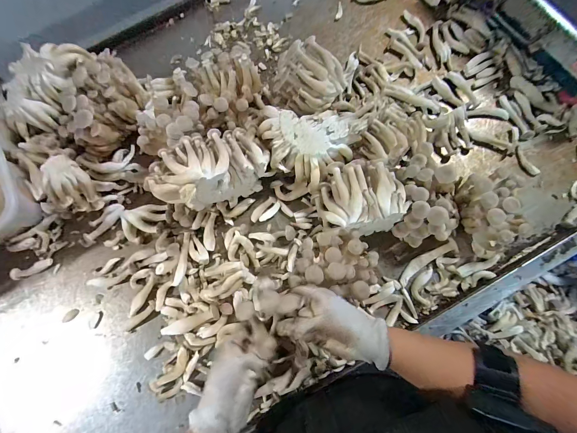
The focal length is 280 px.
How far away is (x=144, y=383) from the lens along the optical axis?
496 mm

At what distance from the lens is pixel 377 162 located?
1.559 ft

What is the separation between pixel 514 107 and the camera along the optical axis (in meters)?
0.579

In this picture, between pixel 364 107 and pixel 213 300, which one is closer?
pixel 213 300

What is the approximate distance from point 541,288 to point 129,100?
3.683 ft

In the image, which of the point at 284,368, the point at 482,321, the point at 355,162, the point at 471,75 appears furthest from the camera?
the point at 482,321

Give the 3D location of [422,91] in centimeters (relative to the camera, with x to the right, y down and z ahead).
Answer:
(28.7, -26.8, 59.7)

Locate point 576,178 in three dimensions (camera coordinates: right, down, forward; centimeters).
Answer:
(57.2, -7.6, 55.6)

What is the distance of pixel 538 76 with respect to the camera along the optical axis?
0.582 m

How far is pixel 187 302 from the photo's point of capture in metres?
0.506

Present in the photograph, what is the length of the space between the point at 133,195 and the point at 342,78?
1.554ft

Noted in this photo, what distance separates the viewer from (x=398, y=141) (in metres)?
0.490

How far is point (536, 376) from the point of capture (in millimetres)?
269

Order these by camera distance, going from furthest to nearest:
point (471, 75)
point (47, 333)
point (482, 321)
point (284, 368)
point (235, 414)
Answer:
point (482, 321) → point (471, 75) → point (47, 333) → point (284, 368) → point (235, 414)

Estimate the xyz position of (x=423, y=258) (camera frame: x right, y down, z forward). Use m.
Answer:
(0.243, 0.075, 0.501)

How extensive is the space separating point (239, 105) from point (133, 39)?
0.393 m

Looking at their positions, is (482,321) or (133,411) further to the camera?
(482,321)

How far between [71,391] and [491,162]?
905 millimetres

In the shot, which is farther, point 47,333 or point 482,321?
point 482,321

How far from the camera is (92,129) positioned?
1.652 ft

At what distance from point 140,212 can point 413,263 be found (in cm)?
52.0

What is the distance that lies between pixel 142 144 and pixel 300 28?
45.4 centimetres

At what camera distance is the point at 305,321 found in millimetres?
336
